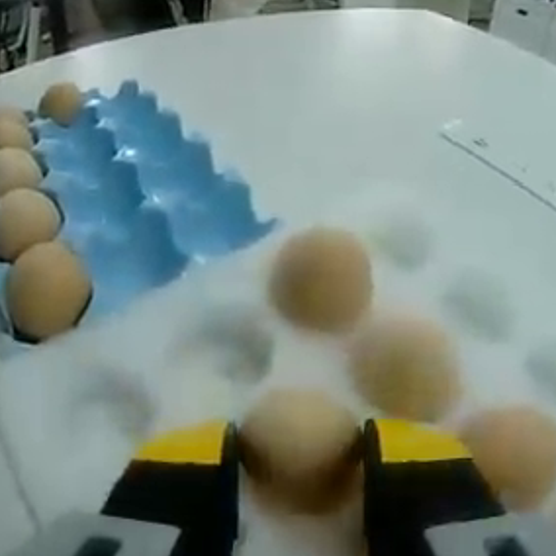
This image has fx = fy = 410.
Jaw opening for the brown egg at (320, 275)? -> About 4.2 cm.
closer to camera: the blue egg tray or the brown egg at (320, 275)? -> The brown egg.
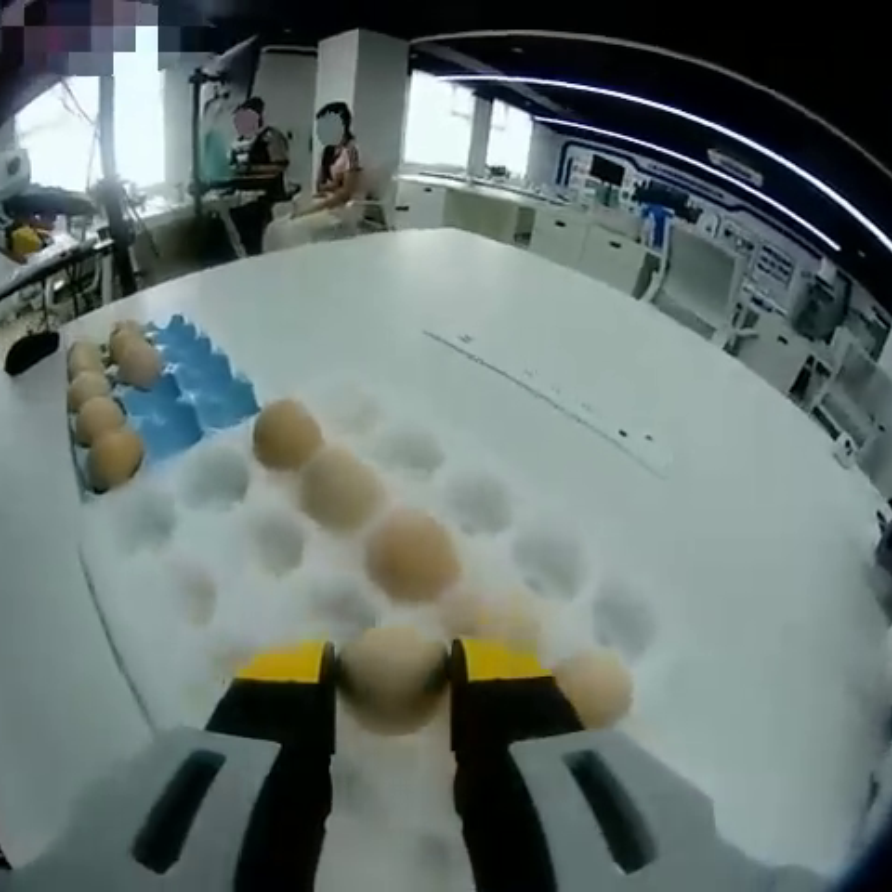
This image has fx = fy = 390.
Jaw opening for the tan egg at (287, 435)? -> About 3.6 cm.
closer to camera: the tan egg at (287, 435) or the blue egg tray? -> The tan egg.
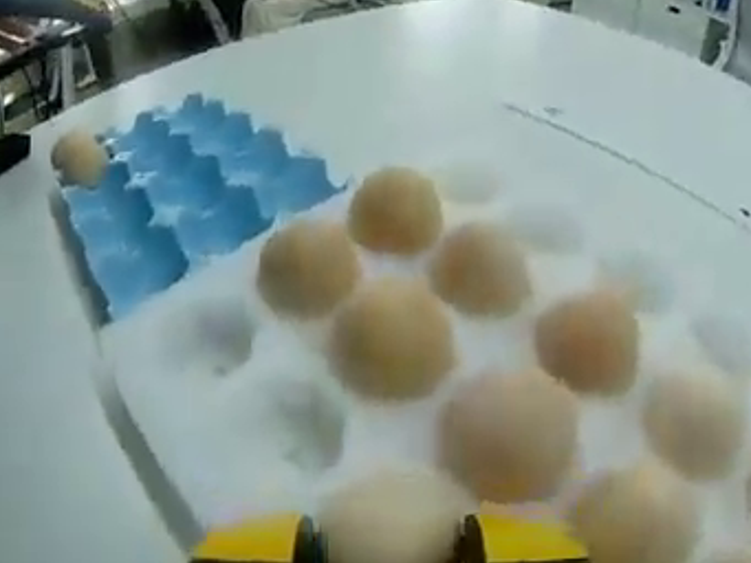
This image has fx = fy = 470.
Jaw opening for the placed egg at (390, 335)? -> About 4.3 cm.
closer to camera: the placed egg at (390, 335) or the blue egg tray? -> The placed egg.
